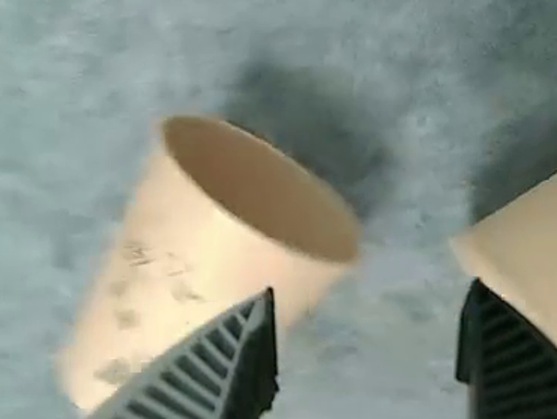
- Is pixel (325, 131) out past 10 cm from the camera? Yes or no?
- Yes.
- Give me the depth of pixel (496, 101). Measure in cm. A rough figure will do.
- 22 cm.
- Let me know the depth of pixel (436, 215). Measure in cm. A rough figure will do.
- 23 cm.
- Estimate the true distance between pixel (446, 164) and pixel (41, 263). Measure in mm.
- 159 mm.
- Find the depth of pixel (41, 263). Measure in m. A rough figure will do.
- 0.27 m.
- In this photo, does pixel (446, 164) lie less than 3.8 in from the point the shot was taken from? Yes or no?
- No.
